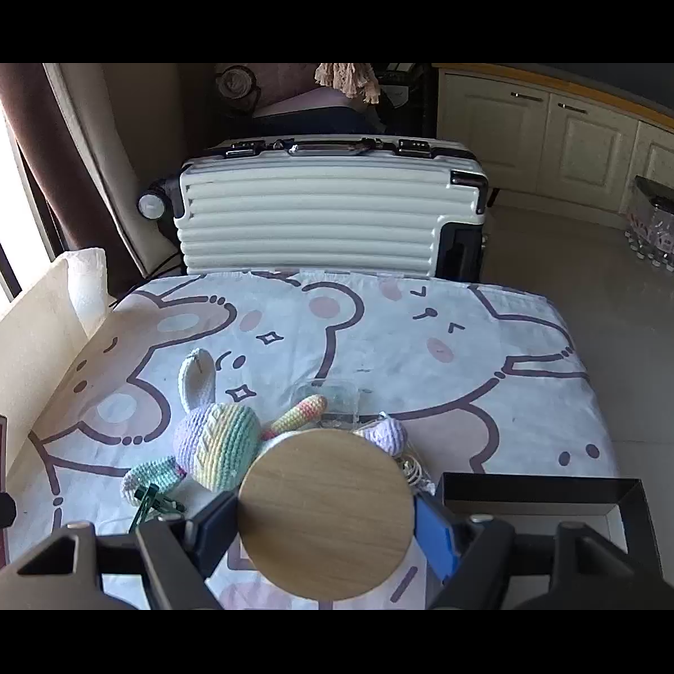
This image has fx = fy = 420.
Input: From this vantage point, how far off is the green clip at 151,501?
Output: The depth of the green clip at 151,501 is 0.303 metres.
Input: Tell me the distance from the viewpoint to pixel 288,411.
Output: The depth at pixel 288,411 is 0.366 metres.
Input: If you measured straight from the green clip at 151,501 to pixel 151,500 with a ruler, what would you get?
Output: The distance from the green clip at 151,501 to pixel 151,500 is 0.001 metres.
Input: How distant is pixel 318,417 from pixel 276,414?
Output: A straight line from pixel 276,414 to pixel 318,417 would be 0.037 metres long.
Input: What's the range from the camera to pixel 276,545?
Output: The depth at pixel 276,545 is 0.116 metres.
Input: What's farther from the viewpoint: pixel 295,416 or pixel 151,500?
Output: As for pixel 295,416 and pixel 151,500, the farther away is pixel 295,416.
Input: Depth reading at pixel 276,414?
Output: From where the picture was taken, pixel 276,414 is about 0.364 metres away.
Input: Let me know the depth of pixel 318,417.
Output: The z-distance from the camera to pixel 318,417 is 0.365 metres.
